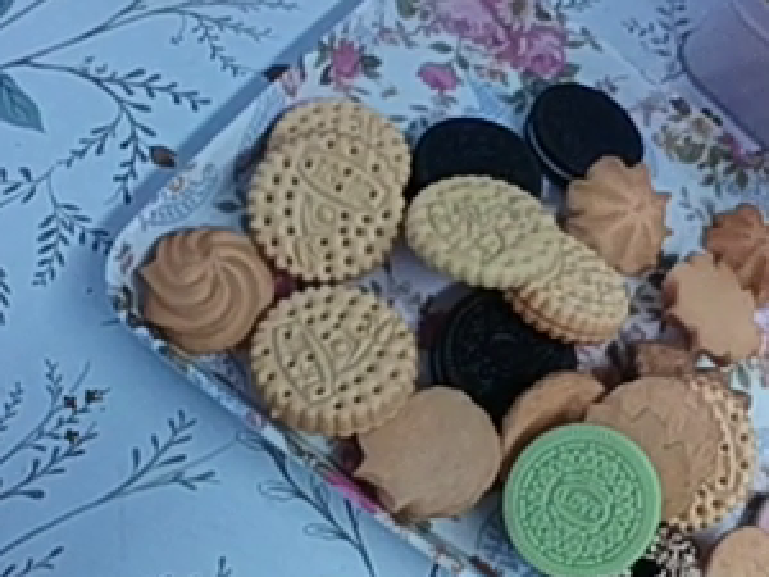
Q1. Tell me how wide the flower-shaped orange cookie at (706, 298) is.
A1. Close to 4.2 centimeters.

